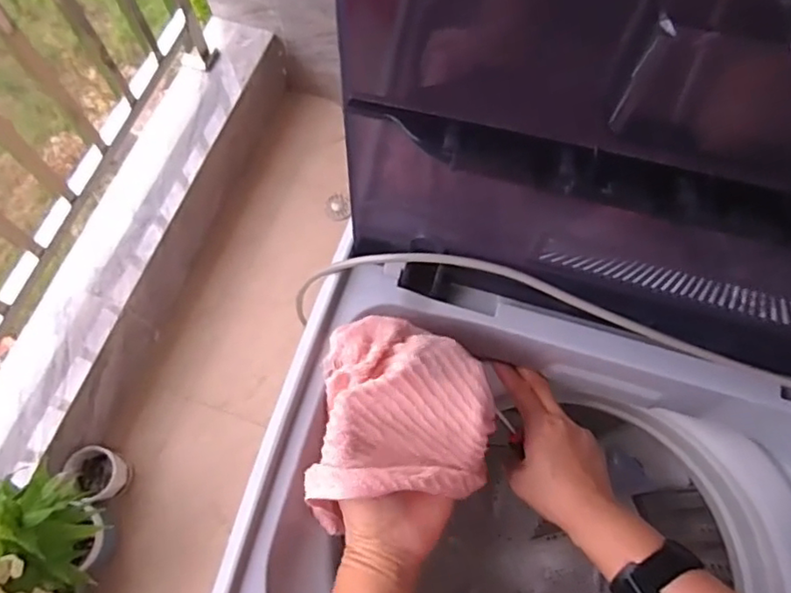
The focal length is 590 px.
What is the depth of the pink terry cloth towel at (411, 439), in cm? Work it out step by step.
Edge pixels: (342, 325), (341, 534)
Physical span ≈ 15.7 cm
Span in the image = √((342 - 341)² + (534 - 325)²) = 209 px
Distance from the camera = focal length · physical span / span in the image = 590 · 15.7 / 209 = 44.3 cm
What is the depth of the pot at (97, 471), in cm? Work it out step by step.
Edge pixels: (78, 450), (117, 494)
Physical span ≈ 12.4 cm
Span in the image = √((117 - 78)² + (494 - 450)²) = 59 px
Distance from the camera = focal length · physical span / span in the image = 590 · 12.4 / 59 = 124.0 cm
